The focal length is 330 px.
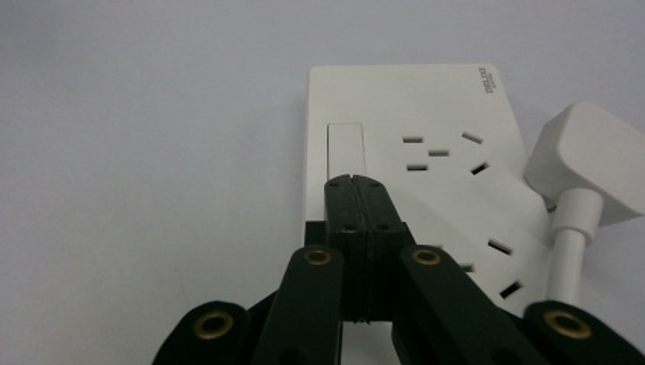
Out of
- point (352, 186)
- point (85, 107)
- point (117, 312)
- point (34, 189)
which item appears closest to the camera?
point (352, 186)

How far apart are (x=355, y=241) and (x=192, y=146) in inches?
4.47

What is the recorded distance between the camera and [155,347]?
0.118 meters

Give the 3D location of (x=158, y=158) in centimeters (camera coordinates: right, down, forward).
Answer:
(-7.8, -1.1, 15.7)

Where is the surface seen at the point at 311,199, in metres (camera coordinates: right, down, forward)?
(-0.003, 0.005, 0.097)

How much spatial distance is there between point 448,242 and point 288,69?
126 mm

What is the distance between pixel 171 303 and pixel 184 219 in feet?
0.113

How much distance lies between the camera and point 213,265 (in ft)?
0.433

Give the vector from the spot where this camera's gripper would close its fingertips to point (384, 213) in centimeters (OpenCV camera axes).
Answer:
(0.7, 0.1, -3.1)

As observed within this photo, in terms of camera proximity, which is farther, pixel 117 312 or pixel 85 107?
pixel 85 107

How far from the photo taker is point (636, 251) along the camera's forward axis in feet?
0.429

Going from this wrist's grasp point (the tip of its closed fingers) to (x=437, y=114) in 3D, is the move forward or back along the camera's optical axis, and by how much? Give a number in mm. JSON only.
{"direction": "forward", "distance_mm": 22}

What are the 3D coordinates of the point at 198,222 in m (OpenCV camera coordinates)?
(-0.053, 0.017, 0.141)

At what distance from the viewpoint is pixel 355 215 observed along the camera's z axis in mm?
82

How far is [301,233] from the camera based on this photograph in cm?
13.2

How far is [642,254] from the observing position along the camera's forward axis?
13.0cm

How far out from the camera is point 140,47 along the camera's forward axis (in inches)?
7.69

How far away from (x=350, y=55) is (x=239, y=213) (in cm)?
10.9

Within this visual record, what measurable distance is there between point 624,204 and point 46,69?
27.7 centimetres

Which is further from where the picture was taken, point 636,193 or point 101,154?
point 101,154

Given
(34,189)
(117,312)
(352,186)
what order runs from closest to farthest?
(352,186) → (117,312) → (34,189)

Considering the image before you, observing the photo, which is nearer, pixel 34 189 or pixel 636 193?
pixel 636 193

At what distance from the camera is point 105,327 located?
0.400ft

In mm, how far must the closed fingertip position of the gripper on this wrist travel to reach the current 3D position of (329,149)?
25

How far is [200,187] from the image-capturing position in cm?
14.9

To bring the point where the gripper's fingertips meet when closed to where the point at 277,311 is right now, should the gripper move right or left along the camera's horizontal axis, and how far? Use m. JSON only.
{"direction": "left", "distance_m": 0.016}

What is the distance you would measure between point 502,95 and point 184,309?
0.154 meters
